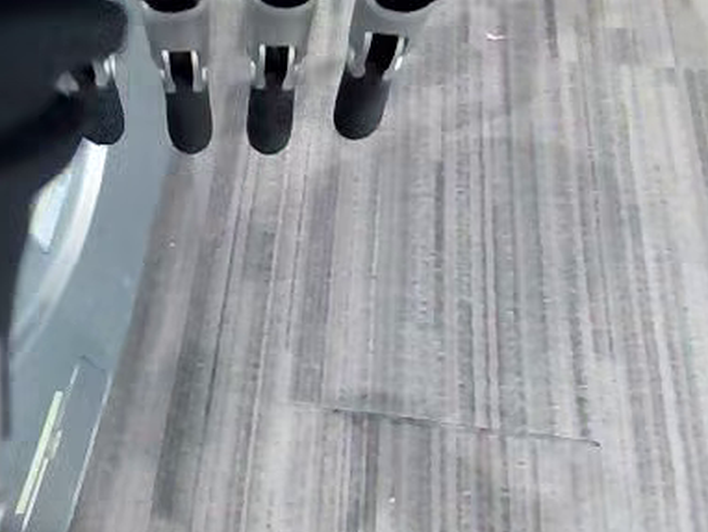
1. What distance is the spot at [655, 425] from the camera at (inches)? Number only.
21.8
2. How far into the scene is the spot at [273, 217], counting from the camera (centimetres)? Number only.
61.1
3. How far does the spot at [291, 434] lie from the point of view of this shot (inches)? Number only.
20.8
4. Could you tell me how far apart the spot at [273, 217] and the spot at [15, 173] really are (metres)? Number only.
0.551
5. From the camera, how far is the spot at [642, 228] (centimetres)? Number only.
63.6
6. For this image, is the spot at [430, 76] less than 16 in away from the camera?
no
